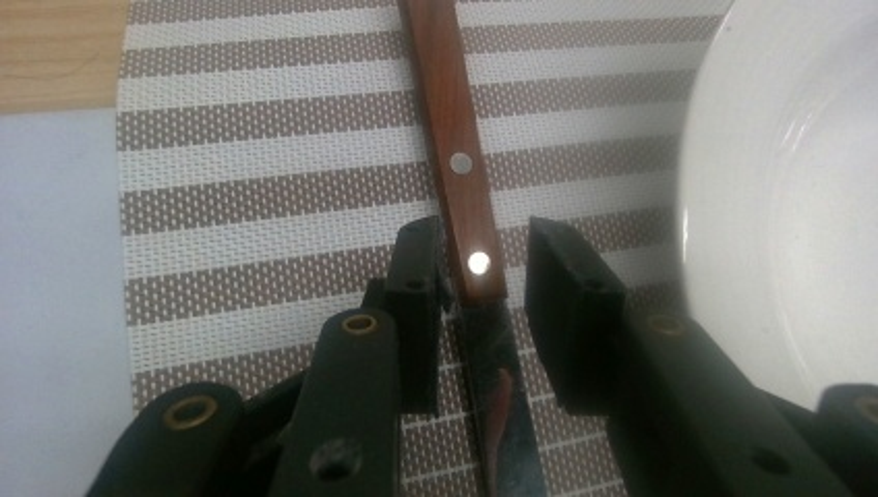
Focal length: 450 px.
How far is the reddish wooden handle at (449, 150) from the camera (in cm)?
11.2
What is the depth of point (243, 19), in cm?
13.3
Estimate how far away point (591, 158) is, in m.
0.138
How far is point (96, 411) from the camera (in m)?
0.105
